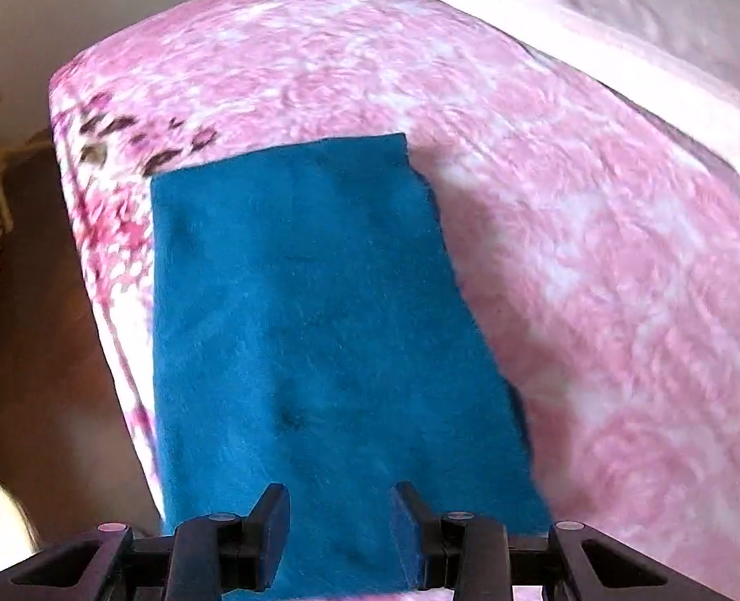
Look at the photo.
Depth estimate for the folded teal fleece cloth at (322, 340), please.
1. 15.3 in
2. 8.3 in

1. 15.3 in

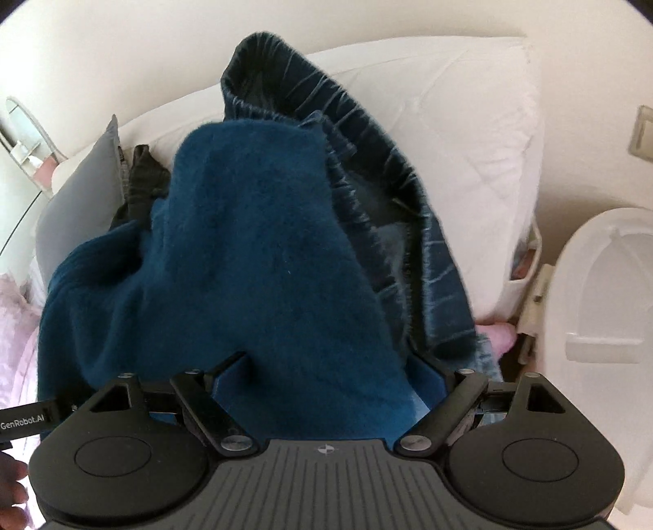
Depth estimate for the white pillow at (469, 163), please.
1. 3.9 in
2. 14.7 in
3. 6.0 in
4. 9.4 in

4. 9.4 in

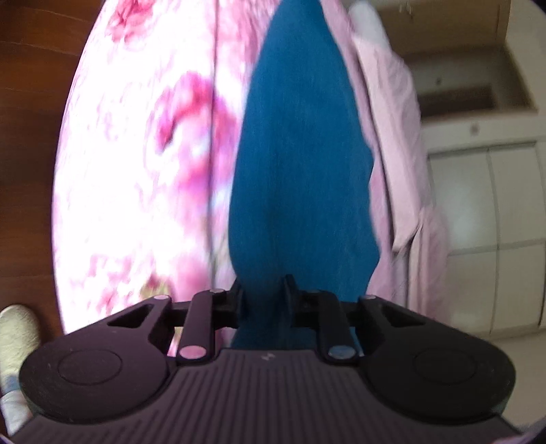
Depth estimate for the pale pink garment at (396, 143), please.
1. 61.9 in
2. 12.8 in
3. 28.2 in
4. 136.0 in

3. 28.2 in

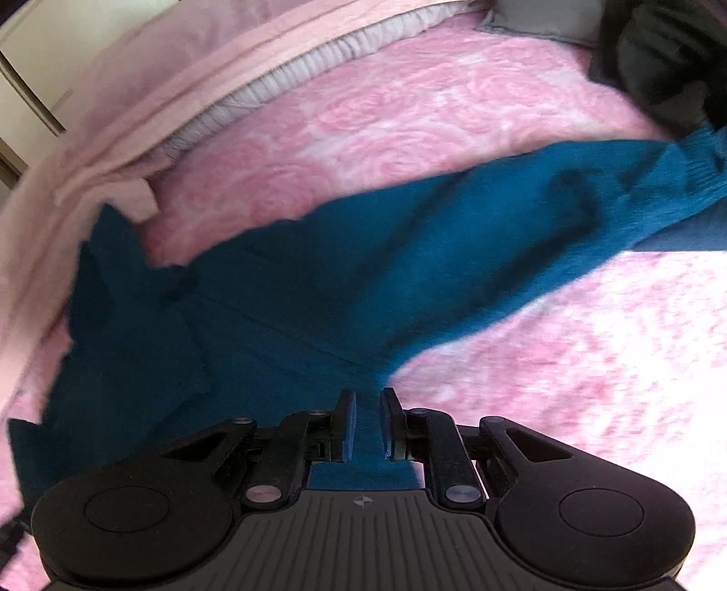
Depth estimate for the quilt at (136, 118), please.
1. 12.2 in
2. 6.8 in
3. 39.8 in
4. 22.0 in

1. 12.2 in

